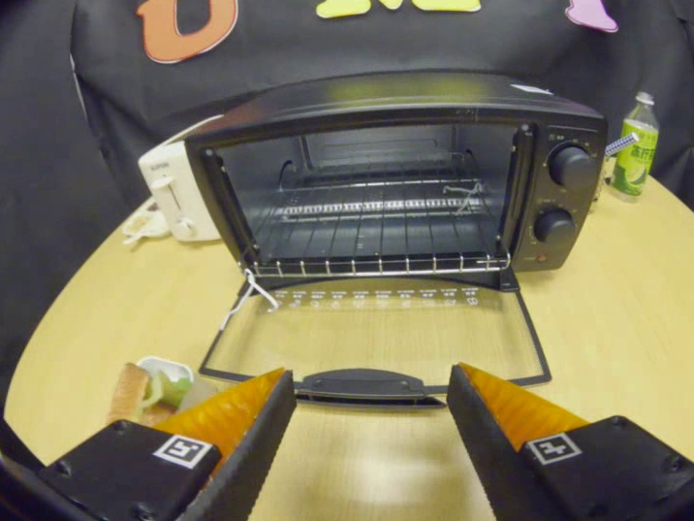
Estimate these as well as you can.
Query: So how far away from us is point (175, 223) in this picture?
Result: 40.9cm
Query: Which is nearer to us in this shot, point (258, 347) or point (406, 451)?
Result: point (406, 451)
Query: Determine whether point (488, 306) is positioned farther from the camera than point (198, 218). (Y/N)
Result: N
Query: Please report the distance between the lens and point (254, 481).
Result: 7.8cm
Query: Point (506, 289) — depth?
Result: 26.4cm
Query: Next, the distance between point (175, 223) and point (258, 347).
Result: 26.3cm
